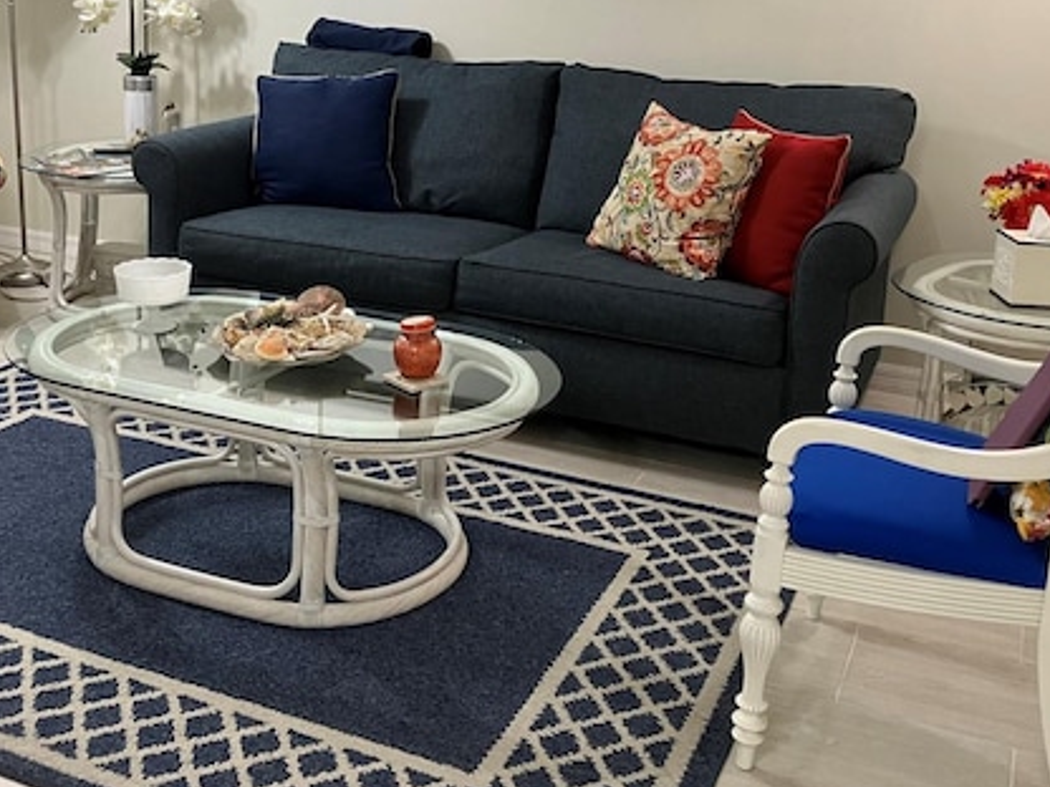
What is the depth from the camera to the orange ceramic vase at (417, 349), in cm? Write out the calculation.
Opposite edges: (417, 315), (417, 382)
Real span parallel to the image plane ≈ 13.5 cm
Apparent span = 382 − 315 = 67 px
Focal length ≈ 1310 px
Depth = focal length × real span ÷ apparent span = 1310 × 13.5 ÷ 67 = 264.0 cm
